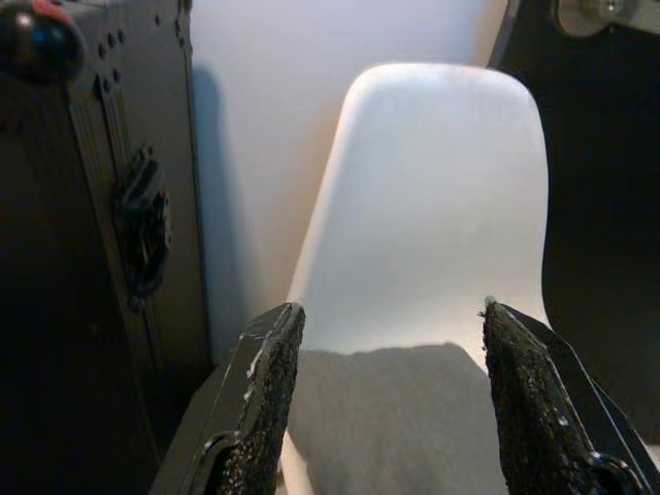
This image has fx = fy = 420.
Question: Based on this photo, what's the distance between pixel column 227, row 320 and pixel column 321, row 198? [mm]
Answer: about 510 mm

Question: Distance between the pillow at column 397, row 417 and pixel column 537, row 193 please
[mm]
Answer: about 329 mm

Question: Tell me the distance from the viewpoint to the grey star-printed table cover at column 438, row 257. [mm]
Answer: I can't see the grey star-printed table cover here.

